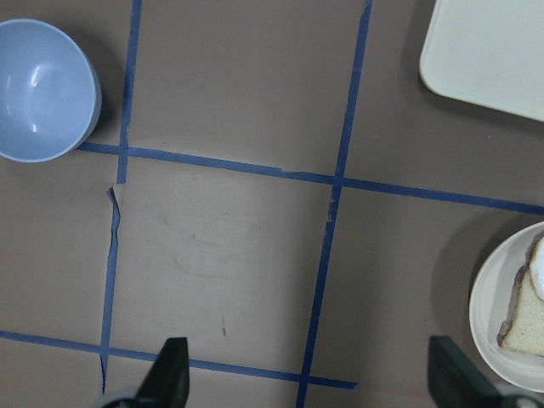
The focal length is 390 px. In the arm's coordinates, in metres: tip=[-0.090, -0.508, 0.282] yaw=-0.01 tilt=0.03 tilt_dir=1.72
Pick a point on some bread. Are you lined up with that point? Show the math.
Bread: pixel (522, 329)
Where the gripper would land: (288, 235)
Error right in the picture ≈ 0.257 m
Error up in the picture ≈ -0.107 m
Picture right, in the arm's axes = (cos(yaw), sin(yaw)) = (cos(-0.01), sin(-0.01)) = (1.000, -0.010)
Picture up, in the arm's axes = (-sin(yaw), cos(yaw)) = (0.010, 1.000)
Move = error right × picture right + error up × picture up = 0.257 × (1.000, -0.010) + (-0.107) × (0.010, 1.000) = (0.256, -0.110) m
New position = tip + move = (-0.090, -0.508) + (0.256, -0.110) = (0.166, -0.618) m
Distance to move = √(0.256² + (-0.110)²) = 0.279 m
Lined up (within 0.02 m)? 0.279 ≥ 0.02, so no
